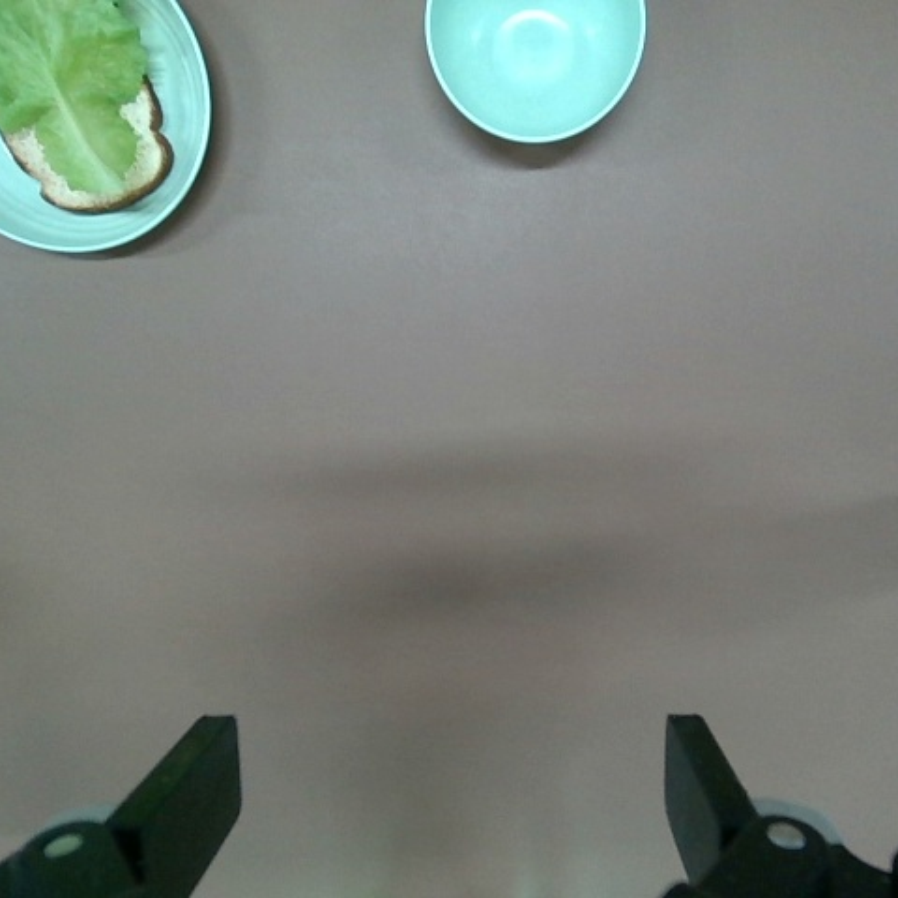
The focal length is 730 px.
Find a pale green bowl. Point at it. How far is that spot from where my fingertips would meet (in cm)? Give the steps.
Where the fingertips would meet: pixel (454, 731), depth ≈ 16.4 cm
Pale green bowl: pixel (534, 70), depth ≈ 48.3 cm
Ahead = object depth - fingertip depth = 48.3 - 16.4 = 31.9 cm
Right of the fingertips ≈ 3.3 cm
Down from the fingertips ≈ -32.2 cm
Straight-line distance = √(ahead² + right² + down²) = √(31.9² + 3.3² + (-32.2)²) = 45.4 cm
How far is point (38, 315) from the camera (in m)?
0.516
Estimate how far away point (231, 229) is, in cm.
50.7
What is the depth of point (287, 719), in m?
0.596
